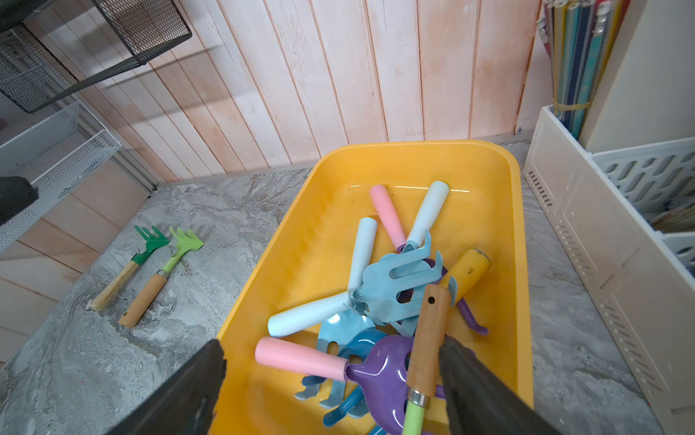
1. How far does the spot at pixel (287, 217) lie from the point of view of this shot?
12.5 in
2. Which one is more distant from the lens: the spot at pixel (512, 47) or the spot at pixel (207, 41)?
the spot at pixel (207, 41)
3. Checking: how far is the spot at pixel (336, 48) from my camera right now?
15.3 in
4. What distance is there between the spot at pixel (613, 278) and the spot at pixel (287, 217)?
12.3 in
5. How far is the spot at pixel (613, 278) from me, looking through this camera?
7.6 in
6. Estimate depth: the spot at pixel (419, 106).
16.2 in
